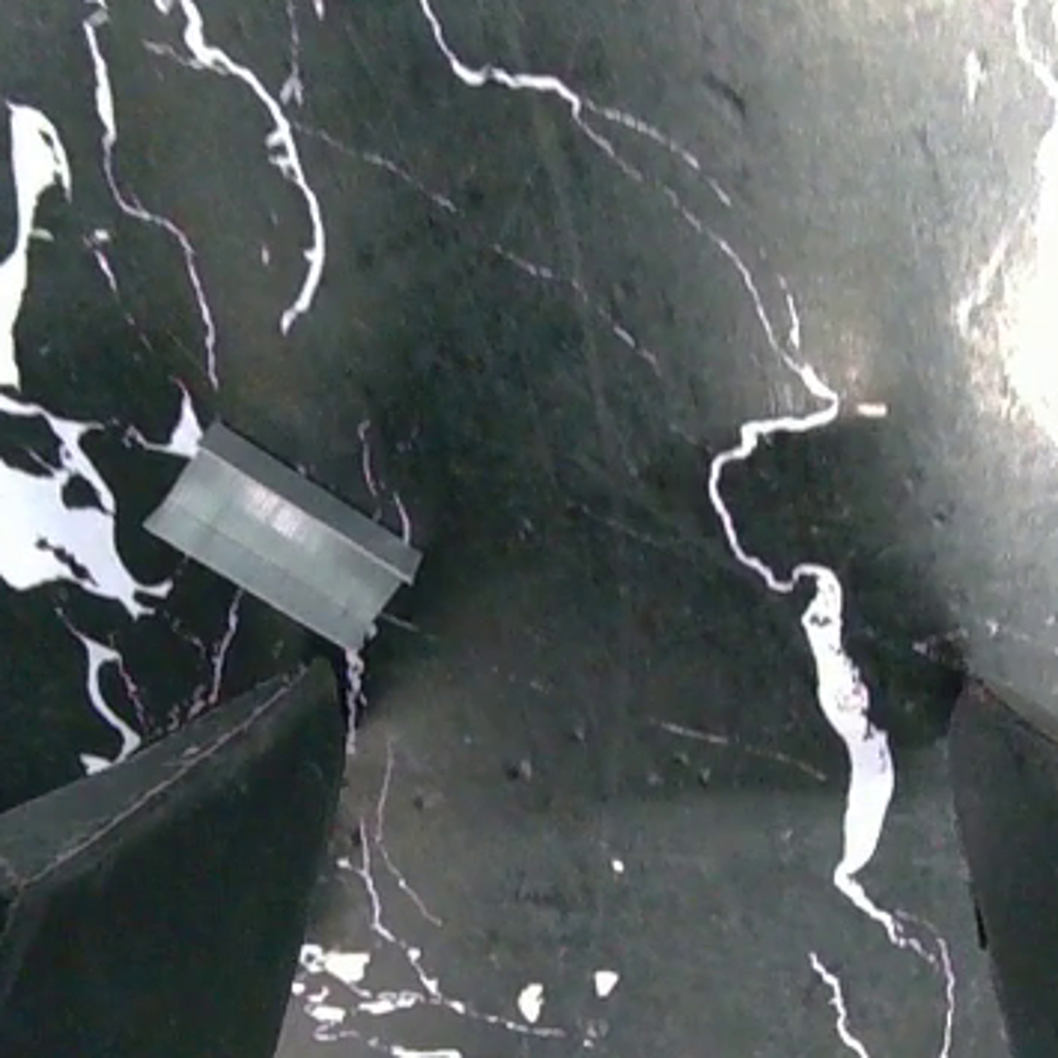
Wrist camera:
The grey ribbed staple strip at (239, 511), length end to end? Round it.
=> 3 cm
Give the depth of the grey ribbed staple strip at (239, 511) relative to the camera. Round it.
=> 14 cm
